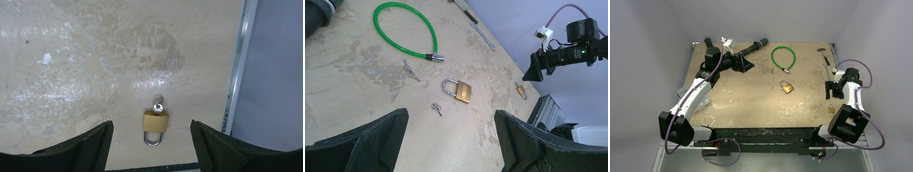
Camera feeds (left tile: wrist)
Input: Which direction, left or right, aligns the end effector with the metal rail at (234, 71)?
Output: right
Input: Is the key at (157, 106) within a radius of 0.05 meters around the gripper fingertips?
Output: nope
